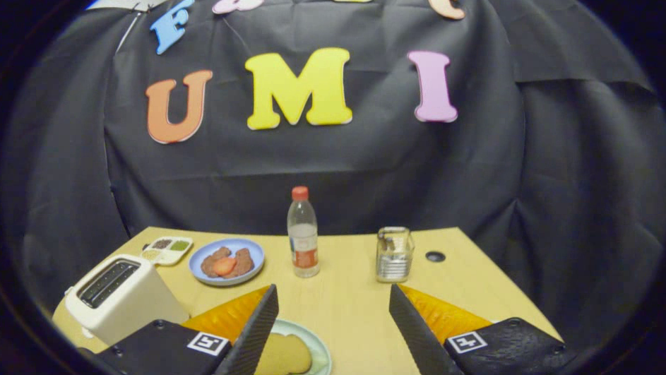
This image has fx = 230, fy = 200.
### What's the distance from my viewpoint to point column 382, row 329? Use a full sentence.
Along the camera's viewing axis, point column 382, row 329 is 0.313 m out.

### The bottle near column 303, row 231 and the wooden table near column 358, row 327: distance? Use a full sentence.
A straight line from the bottle near column 303, row 231 to the wooden table near column 358, row 327 would be 0.242 m long.

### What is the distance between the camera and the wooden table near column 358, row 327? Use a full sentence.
As far as I can tell, the wooden table near column 358, row 327 is 0.324 m from the camera.

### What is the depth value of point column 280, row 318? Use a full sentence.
The depth of point column 280, row 318 is 0.350 m.

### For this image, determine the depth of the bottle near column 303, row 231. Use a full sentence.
The bottle near column 303, row 231 lies at roughly 0.452 m from the camera.

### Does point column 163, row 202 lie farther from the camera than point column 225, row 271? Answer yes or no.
yes

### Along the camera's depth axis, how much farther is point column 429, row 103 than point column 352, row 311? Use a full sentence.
The difference in camera distance, point column 429, row 103 minus point column 352, row 311, is 0.321 m.

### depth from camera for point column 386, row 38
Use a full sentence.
The distance between the lens and point column 386, row 38 is 0.630 m.

